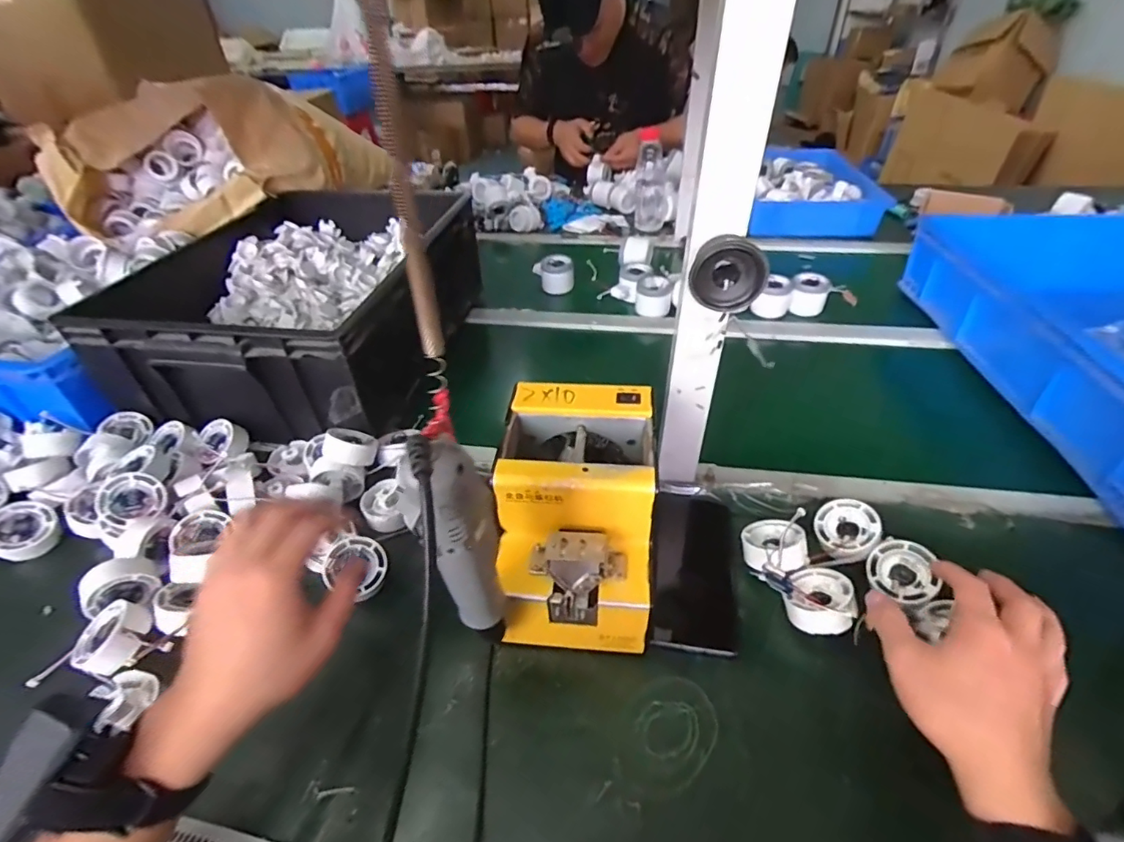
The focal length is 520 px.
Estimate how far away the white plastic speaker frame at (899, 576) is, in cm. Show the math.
Endpoints: (868, 581), (941, 582)
Actual size ≈ 6.4 cm
Apparent size = sqrt((941 - 868)^2 + (582 - 581)^2) = 73 px
Depth = focal length * actual size / apparent size = 520 * 6.4 / 73 = 45.6 cm
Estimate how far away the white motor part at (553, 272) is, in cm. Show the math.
Endpoints: (532, 271), (574, 271)
Actual size ≈ 7.6 cm
Apparent size = 574 - 532 = 42 px
Depth = focal length * actual size / apparent size = 520 * 7.6 / 42 = 94.1 cm
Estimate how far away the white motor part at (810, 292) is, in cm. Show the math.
Endpoints: (810, 272), (810, 317)
Actual size ≈ 7.5 cm
Apparent size = 317 - 272 = 45 px
Depth = focal length * actual size / apparent size = 520 * 7.5 / 45 = 86.7 cm
